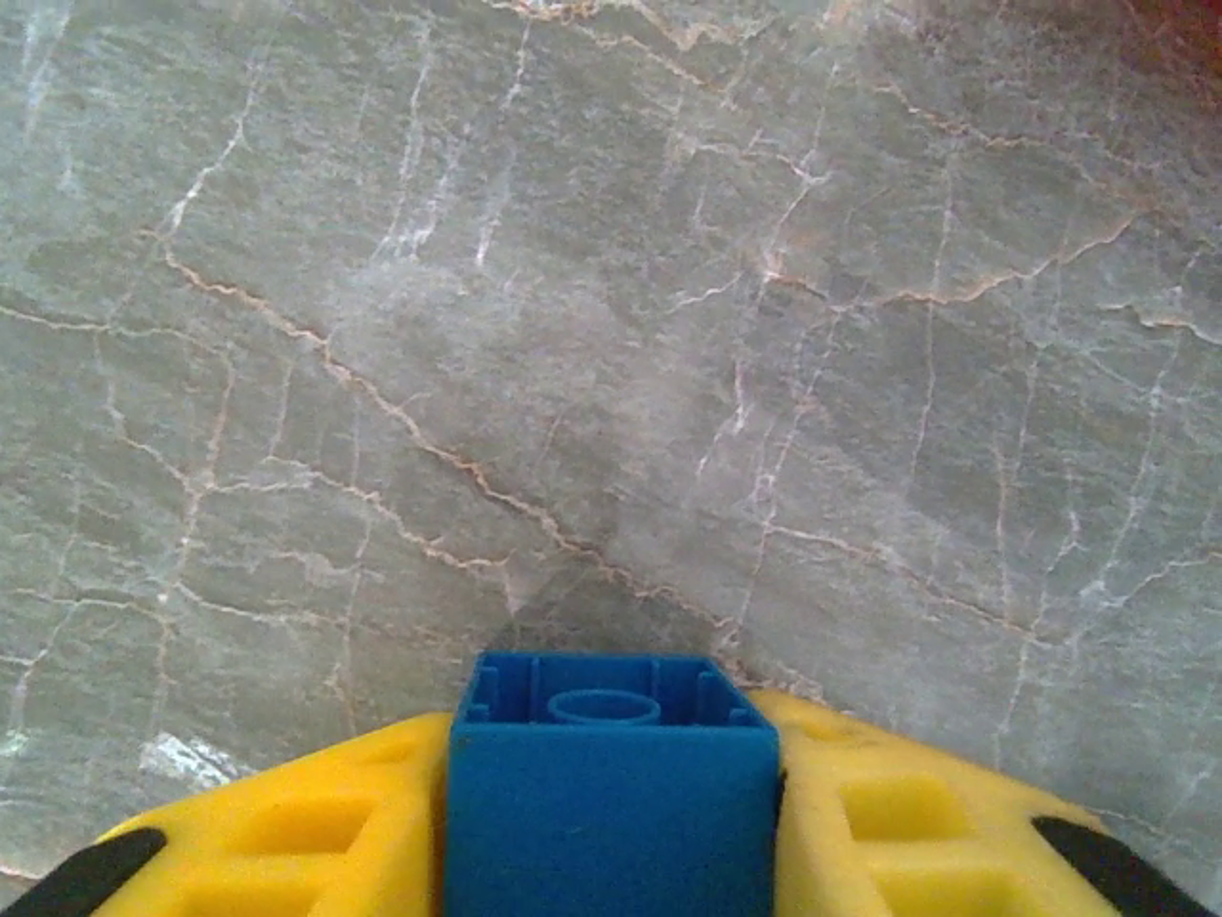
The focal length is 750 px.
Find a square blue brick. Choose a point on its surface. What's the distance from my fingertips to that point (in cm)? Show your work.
Where the fingertips would meet: at (611, 738), depth ≈ 9.4 cm
Square blue brick: at (613, 782), depth ≈ 7.5 cm
Forward = object depth - fingertip depth = 7.5 - 9.4 = -1.9 cm
Right of the fingertips ≈ 0.0 cm
Down from the fingertips ≈ -0.2 cm
Distance = √(forward² + right² + down²) = √((-1.9)² + 0.0² + (-0.2)²) = 1.9 cm
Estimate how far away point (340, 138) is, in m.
0.10
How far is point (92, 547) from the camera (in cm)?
9.5
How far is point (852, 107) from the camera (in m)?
0.11
